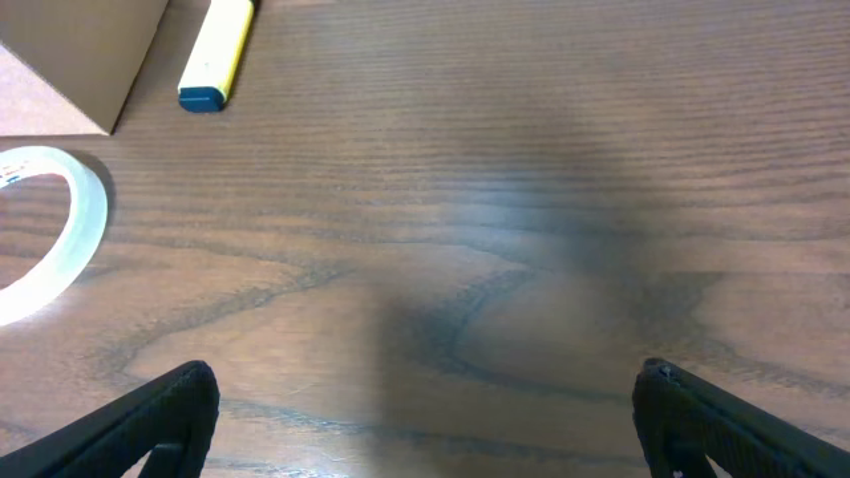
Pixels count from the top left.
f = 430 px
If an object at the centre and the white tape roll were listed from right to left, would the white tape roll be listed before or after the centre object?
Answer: after
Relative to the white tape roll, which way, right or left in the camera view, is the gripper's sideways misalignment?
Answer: right
